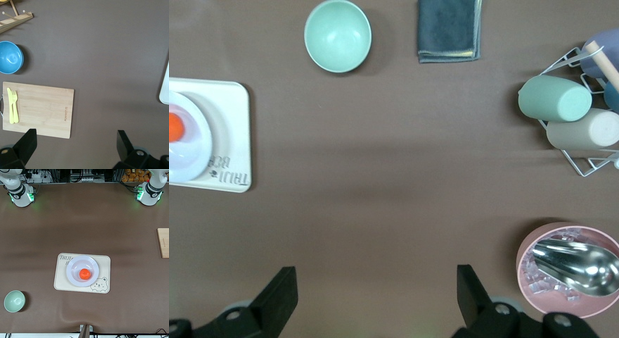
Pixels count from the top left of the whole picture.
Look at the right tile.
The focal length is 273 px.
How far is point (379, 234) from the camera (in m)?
0.656
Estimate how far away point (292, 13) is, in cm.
58.7
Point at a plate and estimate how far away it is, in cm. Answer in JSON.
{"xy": [193, 151], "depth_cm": 67.9}
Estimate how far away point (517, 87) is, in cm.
55.5
